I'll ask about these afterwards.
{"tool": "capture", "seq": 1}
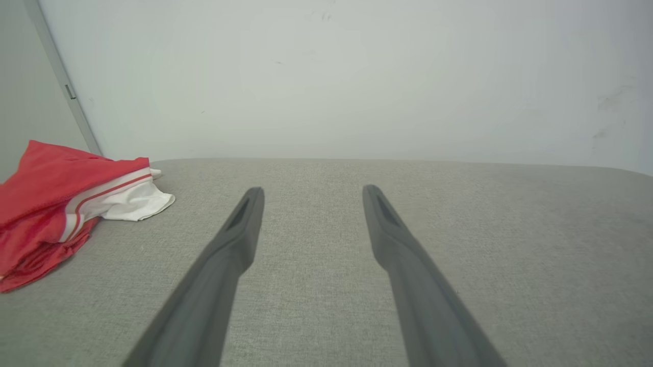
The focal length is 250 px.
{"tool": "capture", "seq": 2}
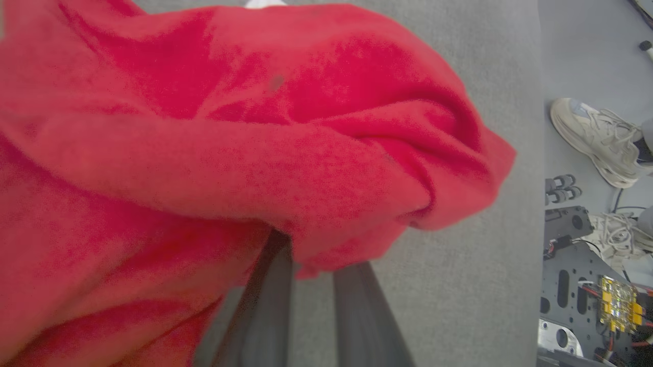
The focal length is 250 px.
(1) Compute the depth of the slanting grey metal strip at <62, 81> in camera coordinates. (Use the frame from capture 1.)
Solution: 59.8 cm
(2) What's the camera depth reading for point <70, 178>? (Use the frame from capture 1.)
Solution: 28.5 cm
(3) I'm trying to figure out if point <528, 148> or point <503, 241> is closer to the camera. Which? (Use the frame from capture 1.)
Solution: Point <503, 241>
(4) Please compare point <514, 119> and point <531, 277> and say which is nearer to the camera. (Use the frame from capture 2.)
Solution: Point <531, 277>
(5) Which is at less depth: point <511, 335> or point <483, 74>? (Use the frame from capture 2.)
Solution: Point <511, 335>
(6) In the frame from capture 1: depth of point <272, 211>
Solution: 33.4 cm
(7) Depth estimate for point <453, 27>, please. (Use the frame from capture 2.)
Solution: 19.8 cm
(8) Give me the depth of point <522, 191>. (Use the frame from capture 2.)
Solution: 17.6 cm
